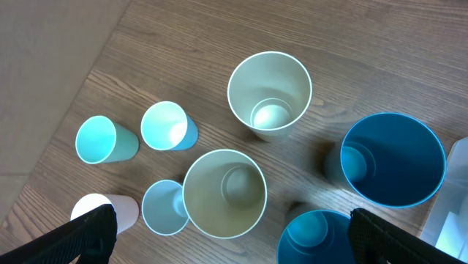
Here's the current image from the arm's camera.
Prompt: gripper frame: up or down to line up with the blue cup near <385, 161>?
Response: Down.

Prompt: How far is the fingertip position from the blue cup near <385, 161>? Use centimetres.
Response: 28.8 centimetres.

